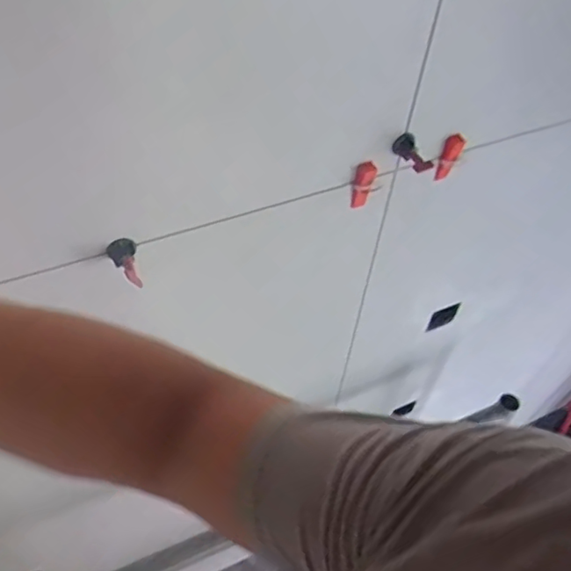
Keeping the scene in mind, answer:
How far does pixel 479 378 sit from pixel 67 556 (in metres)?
1.08

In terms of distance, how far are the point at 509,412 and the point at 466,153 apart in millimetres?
598

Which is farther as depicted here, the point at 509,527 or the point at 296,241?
the point at 296,241

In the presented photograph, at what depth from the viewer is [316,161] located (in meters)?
0.90

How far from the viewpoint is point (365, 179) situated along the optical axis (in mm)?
754

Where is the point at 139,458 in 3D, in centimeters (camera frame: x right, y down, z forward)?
(-9.1, 10.9, 37.8)

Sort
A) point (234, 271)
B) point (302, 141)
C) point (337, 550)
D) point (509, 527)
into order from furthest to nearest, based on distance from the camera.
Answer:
1. point (234, 271)
2. point (302, 141)
3. point (337, 550)
4. point (509, 527)

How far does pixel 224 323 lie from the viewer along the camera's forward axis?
1257 mm

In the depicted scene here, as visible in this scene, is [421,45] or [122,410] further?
[421,45]

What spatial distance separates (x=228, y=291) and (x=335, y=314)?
0.22 m

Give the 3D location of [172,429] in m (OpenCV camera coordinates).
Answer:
(-0.069, 0.088, 0.369)

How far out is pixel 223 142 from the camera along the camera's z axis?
1021 mm

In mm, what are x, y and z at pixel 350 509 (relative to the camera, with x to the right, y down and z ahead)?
(32, 108, 292)

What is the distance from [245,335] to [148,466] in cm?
89.3

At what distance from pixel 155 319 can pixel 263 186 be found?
404 mm

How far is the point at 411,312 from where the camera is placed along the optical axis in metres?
1.27

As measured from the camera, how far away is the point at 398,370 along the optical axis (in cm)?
143.1

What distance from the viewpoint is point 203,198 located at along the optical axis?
113.3 centimetres

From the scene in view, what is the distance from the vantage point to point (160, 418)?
367 mm

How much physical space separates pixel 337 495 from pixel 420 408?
4.300ft

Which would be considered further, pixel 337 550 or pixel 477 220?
pixel 477 220

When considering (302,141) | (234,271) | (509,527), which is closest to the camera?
(509,527)

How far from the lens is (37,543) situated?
131.3 centimetres
